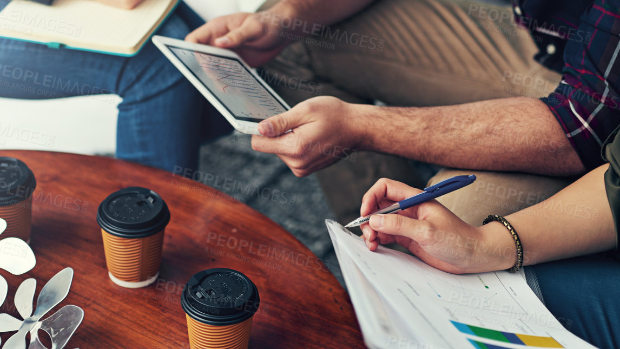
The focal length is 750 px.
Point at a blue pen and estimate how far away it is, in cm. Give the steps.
Pixel: (421, 196)
Endpoints: (345, 226), (475, 176)
Span in the image = sqrt((475 - 345)^2 + (226 - 176)^2) = 139 px
Real span ≈ 14.1 cm
Depth = focal length * real span / span in the image = 750 * 14.1 / 139 = 76.1 cm
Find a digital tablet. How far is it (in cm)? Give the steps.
Pixel: (225, 82)
Endpoints: (155, 34), (272, 116)
Span in the image = sqrt((272 - 155)^2 + (116 - 34)^2) = 143 px
Real span ≈ 19.6 cm
Depth = focal length * real span / span in the image = 750 * 19.6 / 143 = 102.8 cm
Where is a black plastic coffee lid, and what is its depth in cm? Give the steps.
Pixel: (220, 297)
Endpoints: (180, 296), (259, 297)
Span in the image = sqrt((259 - 180)^2 + (297 - 296)^2) = 79 px
Real span ≈ 7.1 cm
Depth = focal length * real span / span in the image = 750 * 7.1 / 79 = 67.4 cm
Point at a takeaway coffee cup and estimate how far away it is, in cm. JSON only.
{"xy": [219, 318], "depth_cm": 65.6}
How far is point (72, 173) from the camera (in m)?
0.949
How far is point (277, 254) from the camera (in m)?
0.850
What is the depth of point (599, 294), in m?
0.843
